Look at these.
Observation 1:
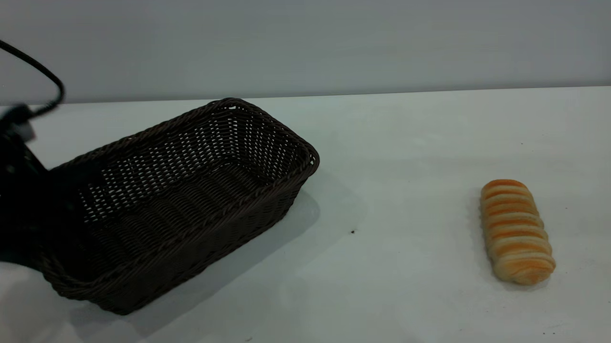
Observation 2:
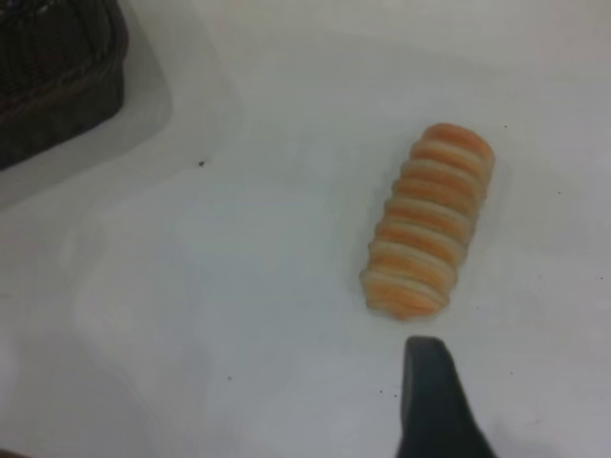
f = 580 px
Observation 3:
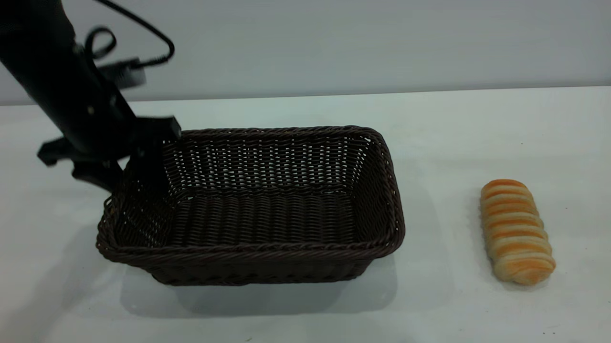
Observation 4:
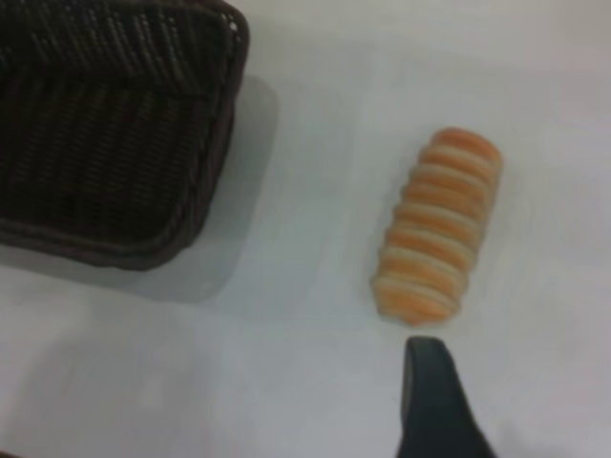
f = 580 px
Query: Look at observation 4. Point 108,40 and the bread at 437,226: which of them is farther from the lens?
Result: point 108,40
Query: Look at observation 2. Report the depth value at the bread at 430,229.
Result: 389 mm
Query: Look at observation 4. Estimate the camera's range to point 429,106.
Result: 473 mm
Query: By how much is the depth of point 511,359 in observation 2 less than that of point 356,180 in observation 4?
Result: 64 mm
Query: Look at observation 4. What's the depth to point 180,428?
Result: 412 mm
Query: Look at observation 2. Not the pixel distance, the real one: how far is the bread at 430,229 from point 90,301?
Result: 262 mm
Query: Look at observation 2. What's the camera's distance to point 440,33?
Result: 493 mm
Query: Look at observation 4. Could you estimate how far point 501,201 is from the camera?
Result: 436 mm
